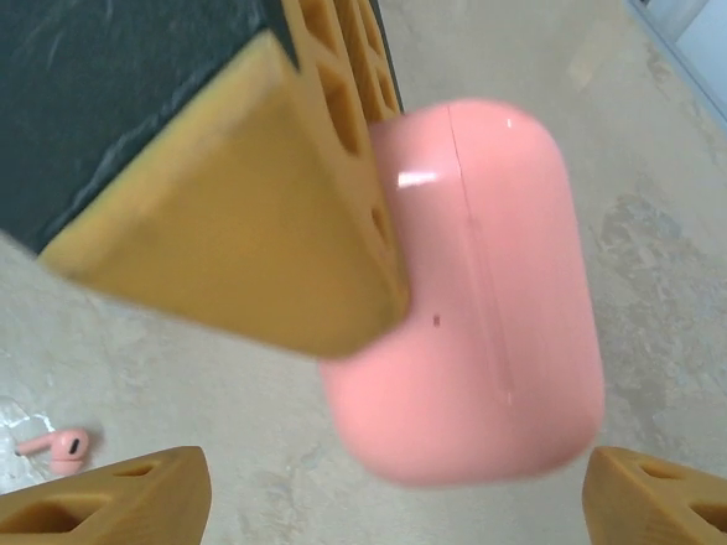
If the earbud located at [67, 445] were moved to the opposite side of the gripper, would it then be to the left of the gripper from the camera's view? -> no
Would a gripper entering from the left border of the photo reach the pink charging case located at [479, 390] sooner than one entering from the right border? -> no
